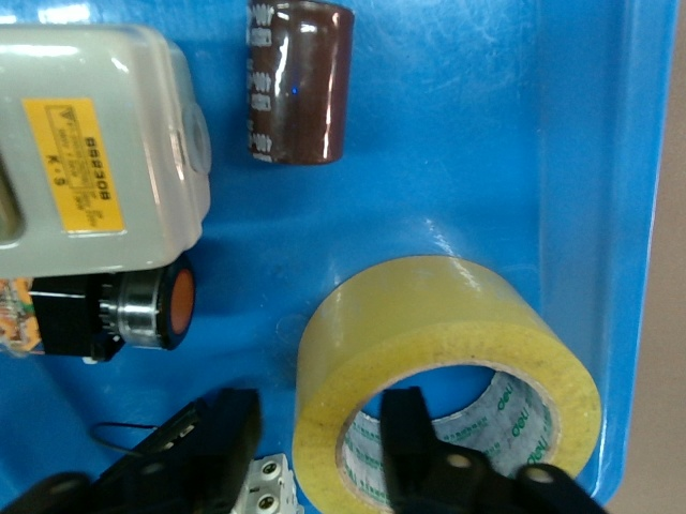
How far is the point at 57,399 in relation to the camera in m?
0.176

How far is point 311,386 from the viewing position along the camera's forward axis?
0.464ft

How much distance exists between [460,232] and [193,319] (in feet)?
0.376

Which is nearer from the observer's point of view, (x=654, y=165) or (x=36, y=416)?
(x=654, y=165)

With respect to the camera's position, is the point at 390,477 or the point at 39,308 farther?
the point at 39,308

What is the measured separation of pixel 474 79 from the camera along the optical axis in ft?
0.459

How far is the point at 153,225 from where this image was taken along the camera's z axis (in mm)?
103

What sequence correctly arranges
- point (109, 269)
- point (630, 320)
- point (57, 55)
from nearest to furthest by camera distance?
point (57, 55) < point (109, 269) < point (630, 320)

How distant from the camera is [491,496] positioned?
9.2cm

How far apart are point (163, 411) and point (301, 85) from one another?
15.9 centimetres

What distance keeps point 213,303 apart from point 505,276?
12.2 cm

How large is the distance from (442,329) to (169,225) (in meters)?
0.084

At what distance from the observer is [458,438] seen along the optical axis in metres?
0.197

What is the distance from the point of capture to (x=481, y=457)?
0.328ft

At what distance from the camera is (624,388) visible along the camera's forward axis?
0.168 metres

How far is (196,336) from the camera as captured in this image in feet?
0.577

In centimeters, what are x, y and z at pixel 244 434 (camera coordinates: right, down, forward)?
(-2.9, 5.0, 11.9)

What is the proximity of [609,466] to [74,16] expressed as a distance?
0.890 ft

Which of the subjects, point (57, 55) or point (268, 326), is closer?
point (57, 55)

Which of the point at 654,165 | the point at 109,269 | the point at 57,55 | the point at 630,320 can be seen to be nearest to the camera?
the point at 57,55

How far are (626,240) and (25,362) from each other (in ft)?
0.752

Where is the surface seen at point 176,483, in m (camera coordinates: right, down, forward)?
(-0.038, 0.050, 0.092)

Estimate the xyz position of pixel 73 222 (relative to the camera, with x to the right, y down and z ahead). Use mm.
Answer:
(-66, -10, 99)
